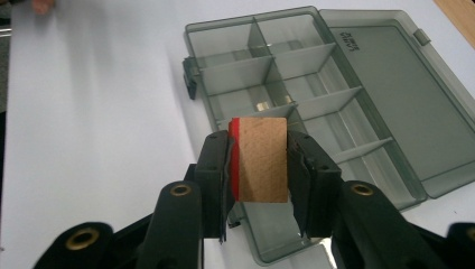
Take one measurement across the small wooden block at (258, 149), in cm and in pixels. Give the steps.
Physical size ~ 2.9 cm
Opposite edges: (258, 117), (259, 200)
Size in pixels = sqrt((259 - 258)**2 + (200 - 117)**2) = 83 px
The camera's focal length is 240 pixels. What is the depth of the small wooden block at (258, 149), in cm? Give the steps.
Depth = focal length * physical size / size in pixels = 240 * 2.9 / 83 = 8.4 cm
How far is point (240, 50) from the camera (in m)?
0.255
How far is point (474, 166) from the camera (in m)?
0.223
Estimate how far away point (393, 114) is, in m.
0.239
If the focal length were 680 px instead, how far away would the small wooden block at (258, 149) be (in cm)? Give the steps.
Depth = focal length * physical size / size in pixels = 680 * 2.9 / 83 = 23.8 cm
